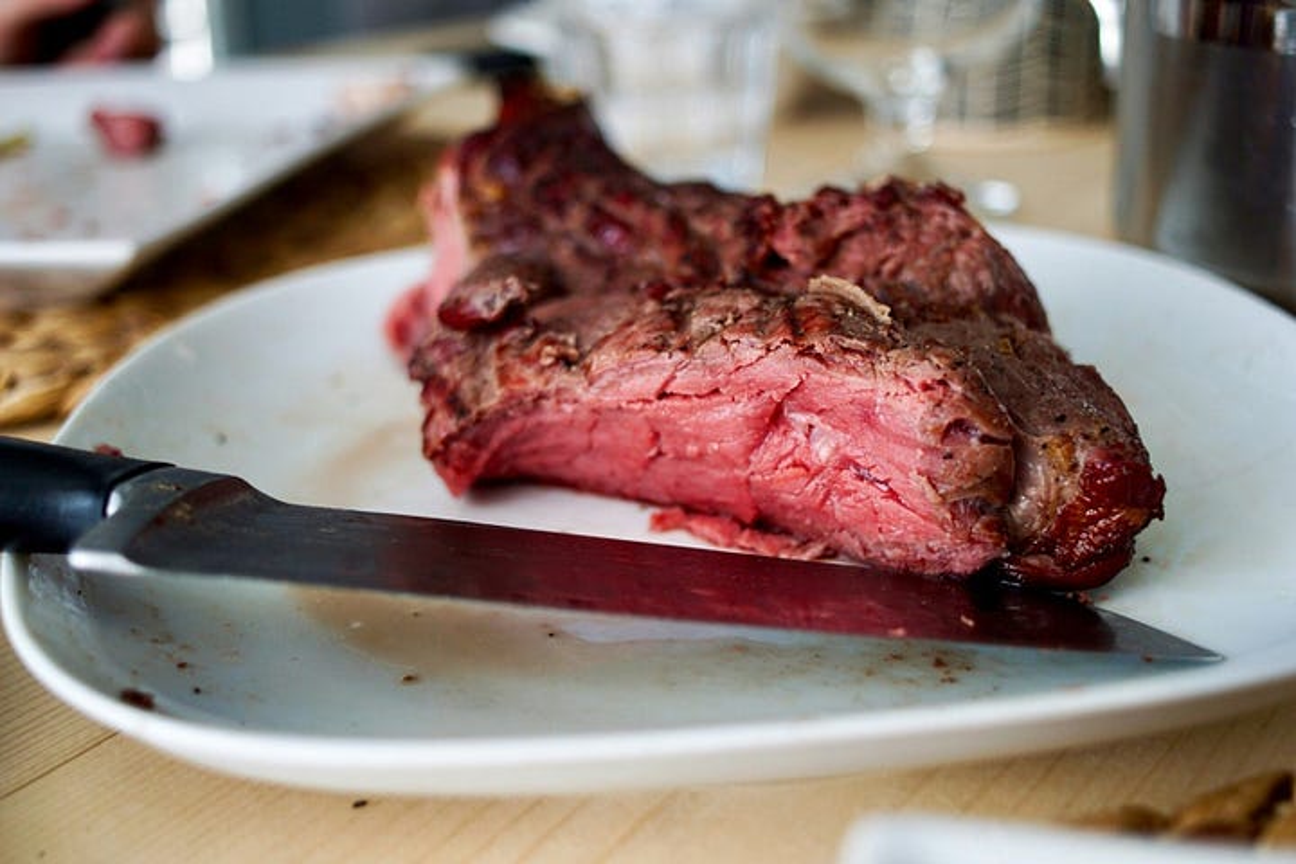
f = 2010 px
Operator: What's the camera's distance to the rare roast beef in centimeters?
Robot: 38.9cm
